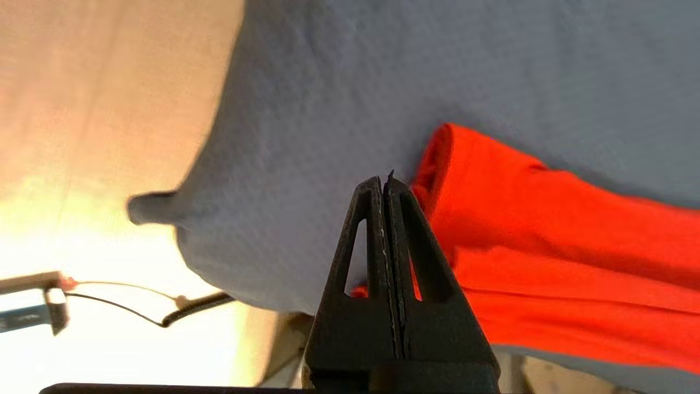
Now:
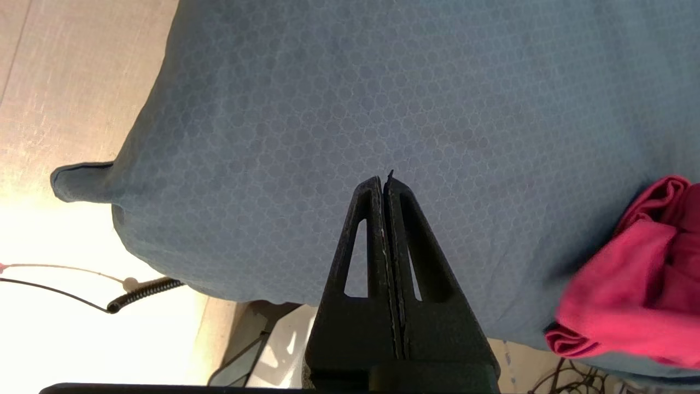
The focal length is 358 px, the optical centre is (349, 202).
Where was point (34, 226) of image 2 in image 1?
[102, 247]
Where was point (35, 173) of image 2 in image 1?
[104, 200]
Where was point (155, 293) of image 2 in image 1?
[202, 309]
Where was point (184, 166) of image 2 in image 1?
[234, 193]
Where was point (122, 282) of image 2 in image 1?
[175, 299]
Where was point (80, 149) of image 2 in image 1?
[142, 178]
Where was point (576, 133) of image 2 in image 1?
[585, 155]
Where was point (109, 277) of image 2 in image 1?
[163, 295]
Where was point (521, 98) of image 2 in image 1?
[527, 126]
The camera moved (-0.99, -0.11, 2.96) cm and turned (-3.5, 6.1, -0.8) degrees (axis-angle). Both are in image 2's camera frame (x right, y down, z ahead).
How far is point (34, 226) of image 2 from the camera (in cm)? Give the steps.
Same point in image 1: (102, 247)
Lens distortion: small
With the camera's turn undone = (102, 247) rotated by (3.5, -6.1, 0.8) degrees = (42, 224)
Shift in x = 42 - 34 = 8 px, too small to triangulate
Depth: about 62.2 cm
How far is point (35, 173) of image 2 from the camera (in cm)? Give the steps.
Same point in image 1: (104, 200)
Lens distortion: small
With the camera's turn undone = (104, 200) rotated by (3.5, -6.1, 0.8) degrees = (43, 173)
Shift in x = 43 - 35 = 8 px, too small to triangulate
Depth: about 60.9 cm
